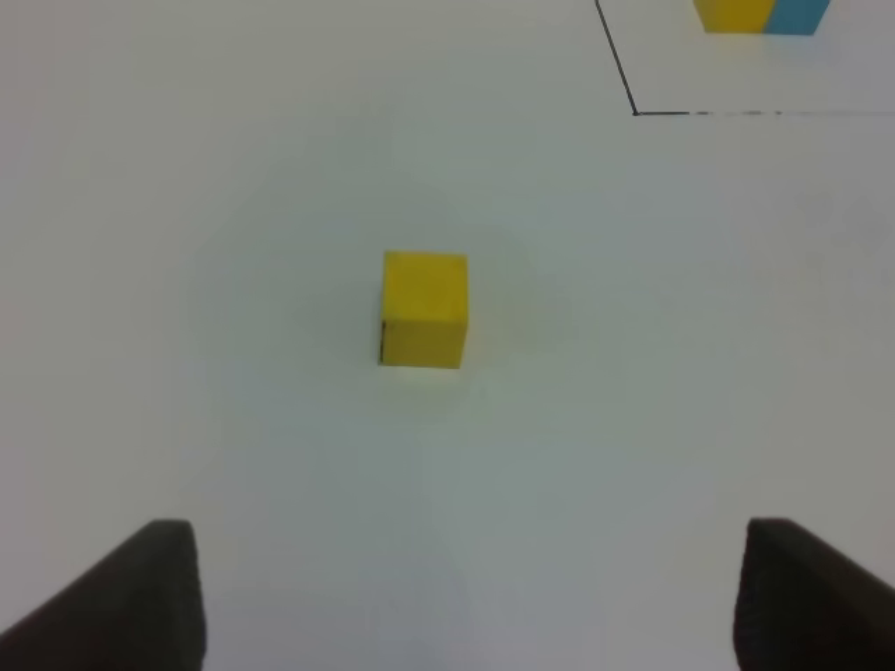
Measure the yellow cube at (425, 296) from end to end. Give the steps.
True size ≈ 5.5 cm
Edges: (422, 367), (428, 253)
Size in pixels = √((428 - 422)² + (367 - 253)²) = 114 px
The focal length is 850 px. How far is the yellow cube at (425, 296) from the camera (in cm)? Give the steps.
Depth = focal length · true size / size in pixels = 850 · 5.5 / 114 = 41.0 cm
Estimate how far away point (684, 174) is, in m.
0.500
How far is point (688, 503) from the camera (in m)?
0.382
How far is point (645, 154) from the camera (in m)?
0.506
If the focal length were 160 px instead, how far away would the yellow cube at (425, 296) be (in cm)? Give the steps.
Depth = focal length · true size / size in pixels = 160 · 5.5 / 114 = 7.7 cm
